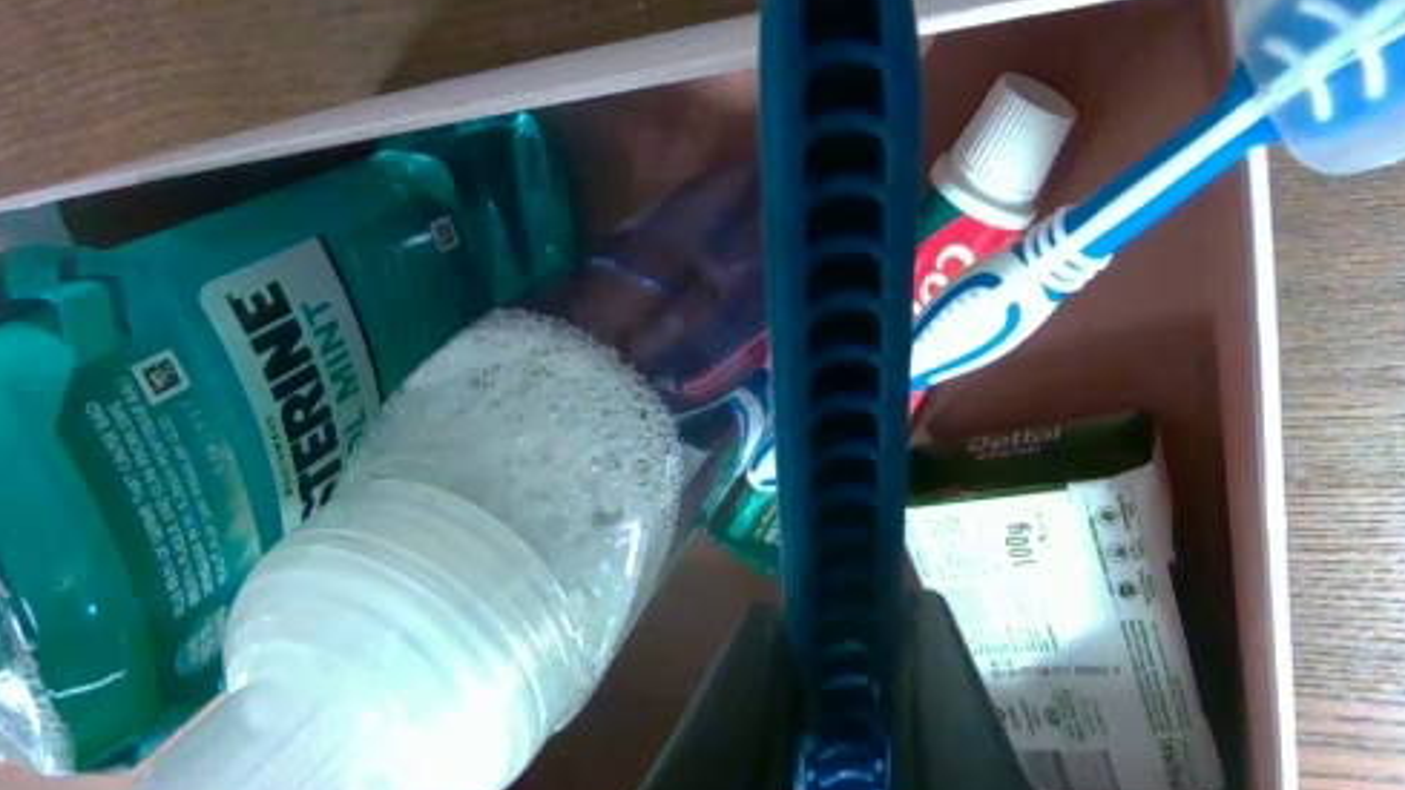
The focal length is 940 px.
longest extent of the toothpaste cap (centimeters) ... 3
